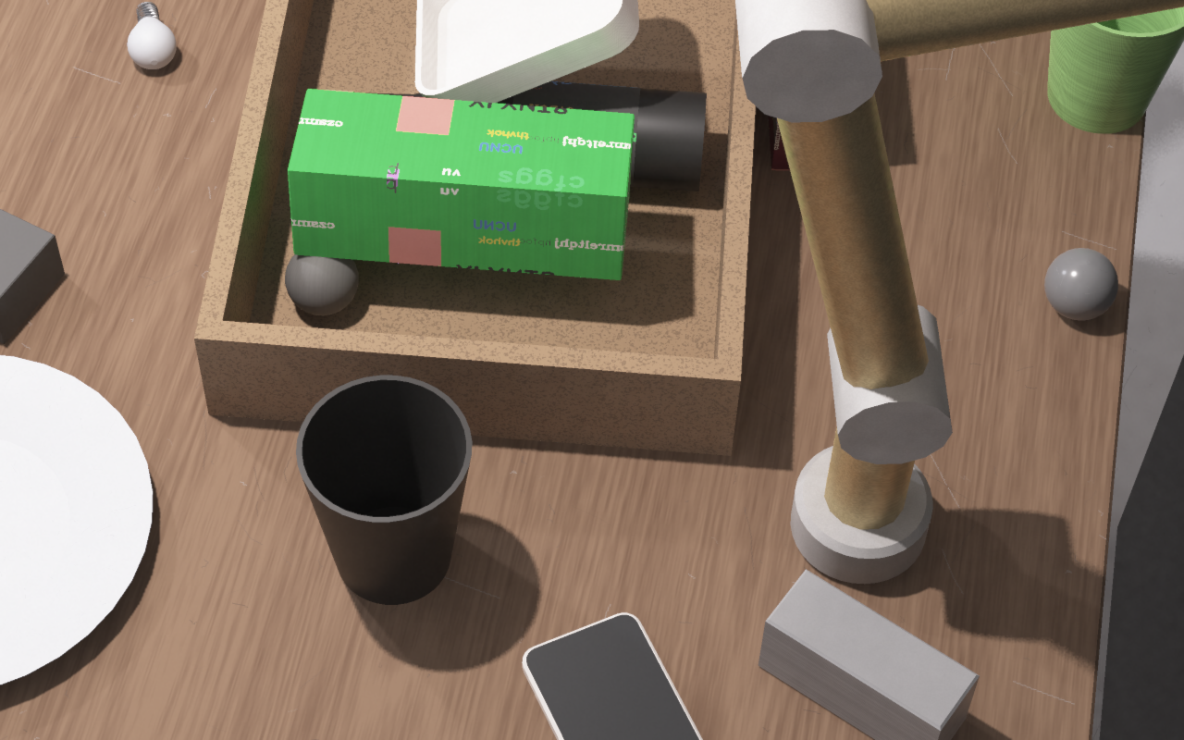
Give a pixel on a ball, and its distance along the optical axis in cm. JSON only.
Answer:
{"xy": [321, 283], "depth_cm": 139.8}

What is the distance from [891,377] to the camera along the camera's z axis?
1.198m

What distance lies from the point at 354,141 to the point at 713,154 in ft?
0.819

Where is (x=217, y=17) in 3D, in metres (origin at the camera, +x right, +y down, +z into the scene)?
(-0.242, -0.228, 1.568)

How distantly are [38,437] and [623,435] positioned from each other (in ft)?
1.085

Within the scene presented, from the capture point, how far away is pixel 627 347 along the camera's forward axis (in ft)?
4.664

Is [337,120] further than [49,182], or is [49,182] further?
[49,182]

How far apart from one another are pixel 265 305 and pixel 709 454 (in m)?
0.278

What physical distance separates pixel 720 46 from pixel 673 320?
0.221 m

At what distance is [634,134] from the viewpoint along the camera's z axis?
144.5 centimetres

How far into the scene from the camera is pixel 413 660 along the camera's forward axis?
1304 mm

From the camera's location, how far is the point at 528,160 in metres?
1.367

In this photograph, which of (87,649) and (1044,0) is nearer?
(1044,0)

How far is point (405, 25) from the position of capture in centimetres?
156.4

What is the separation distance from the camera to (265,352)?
1.336 m

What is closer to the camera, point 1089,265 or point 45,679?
point 45,679

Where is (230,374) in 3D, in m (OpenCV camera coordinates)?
(-0.202, 0.002, 1.356)

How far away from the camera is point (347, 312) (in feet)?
4.697

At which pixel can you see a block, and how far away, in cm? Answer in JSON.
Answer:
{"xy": [864, 665], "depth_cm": 125.0}
